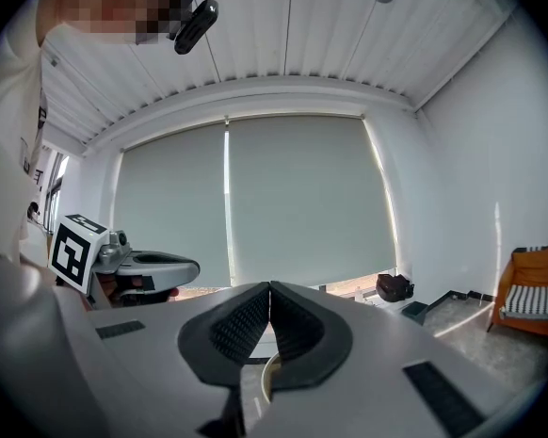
> The surface at (318, 148) is less than 0.8 metres from camera, true?
No.
> Depth estimate for the surface at (279, 111), please. Tell me briefly.
Somewhere near 1.42 metres.
> how far the surface at (295, 172) from the surface at (327, 205)
Tell me briefly.
Somewhere around 0.46 metres.
